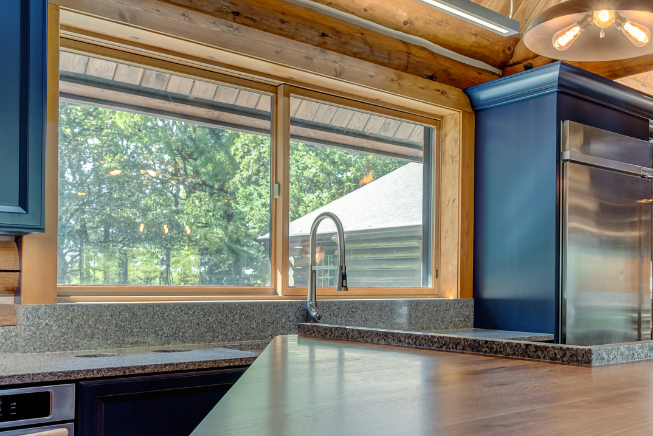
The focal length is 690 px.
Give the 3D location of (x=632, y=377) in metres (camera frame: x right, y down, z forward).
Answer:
(0.48, 0.25, 0.99)

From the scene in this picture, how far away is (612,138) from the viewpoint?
172 inches

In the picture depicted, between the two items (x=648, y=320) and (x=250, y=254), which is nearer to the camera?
(x=250, y=254)

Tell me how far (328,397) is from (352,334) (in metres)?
0.97

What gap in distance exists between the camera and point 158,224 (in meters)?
3.52

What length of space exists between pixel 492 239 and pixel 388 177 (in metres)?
0.78

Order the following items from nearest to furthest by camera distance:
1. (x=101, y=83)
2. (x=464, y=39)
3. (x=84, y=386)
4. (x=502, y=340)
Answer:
1. (x=502, y=340)
2. (x=84, y=386)
3. (x=101, y=83)
4. (x=464, y=39)

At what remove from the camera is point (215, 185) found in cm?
371

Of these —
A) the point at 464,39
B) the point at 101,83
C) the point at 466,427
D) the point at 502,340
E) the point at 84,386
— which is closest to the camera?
the point at 466,427

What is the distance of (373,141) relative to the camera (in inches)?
172

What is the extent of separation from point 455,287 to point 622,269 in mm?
1141

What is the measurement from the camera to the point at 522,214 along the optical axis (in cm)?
422

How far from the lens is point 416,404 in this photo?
2.63 ft

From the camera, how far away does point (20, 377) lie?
234 cm

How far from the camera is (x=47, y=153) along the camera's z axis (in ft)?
10.5

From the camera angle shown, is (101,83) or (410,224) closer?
(101,83)

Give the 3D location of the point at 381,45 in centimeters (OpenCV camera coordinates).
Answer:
(35, -98, 414)

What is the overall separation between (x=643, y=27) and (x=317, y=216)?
5.61 feet

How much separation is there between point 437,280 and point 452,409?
12.4 feet

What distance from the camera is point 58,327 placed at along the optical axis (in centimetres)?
307

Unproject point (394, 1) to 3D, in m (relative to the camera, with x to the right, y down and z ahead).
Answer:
(0.41, -1.19, 3.96)

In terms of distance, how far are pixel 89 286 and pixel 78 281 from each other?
5cm

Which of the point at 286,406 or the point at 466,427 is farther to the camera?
the point at 286,406
